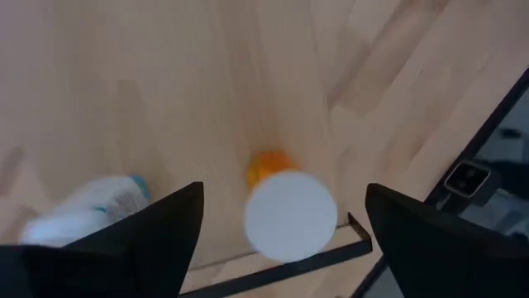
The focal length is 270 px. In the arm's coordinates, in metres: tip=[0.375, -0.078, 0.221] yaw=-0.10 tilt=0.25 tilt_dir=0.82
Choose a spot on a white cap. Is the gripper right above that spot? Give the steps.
White cap: at (288, 213)
Where the gripper would land: (283, 187)
Offset right in the image ≈ 0.002 m
Offset up in the image ≈ -0.013 m
Image right, in the arm's axes = (cos(yaw), sin(yaw)) = (cos(-0.10), sin(-0.10)) = (0.995, -0.100)
Image up, in the arm's axes = (-sin(yaw), cos(yaw)) = (0.100, 0.995)
Move = offset right · image right + offset up · image up = 0.002 · (0.995, -0.100) + (-0.013) · (0.100, 0.995) = (0.001, -0.013) m
Target = tip + move = (0.375, -0.078) + (0.001, -0.013) = (0.376, -0.091) m
Distance to move = √(0.001² + (-0.013)²) = 0.013 m
Lined up (within 0.02 m)? 0.013 < 0.02, so yes
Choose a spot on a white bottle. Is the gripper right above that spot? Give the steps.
White bottle: at (83, 206)
Where the gripper would land: (283, 187)
Offset right in the image ≈ -0.097 m
Offset up in the image ≈ -0.010 m
Image right, in the arm's axes = (cos(yaw), sin(yaw)) = (cos(-0.10), sin(-0.10)) = (0.995, -0.100)
Image up, in the arm's axes = (-sin(yaw), cos(yaw)) = (0.100, 0.995)
Move = offset right · image right + offset up · image up = -0.097 · (0.995, -0.100) + (-0.010) · (0.100, 0.995) = (-0.098, 0.000) m
Target = tip + move = (0.375, -0.078) + (-0.098, 0.000) = (0.277, -0.078) m
Distance to move = √((-0.098)² + 0.000²) = 0.098 m
Lined up (within 0.02 m)? 0.098 ≥ 0.02, so no
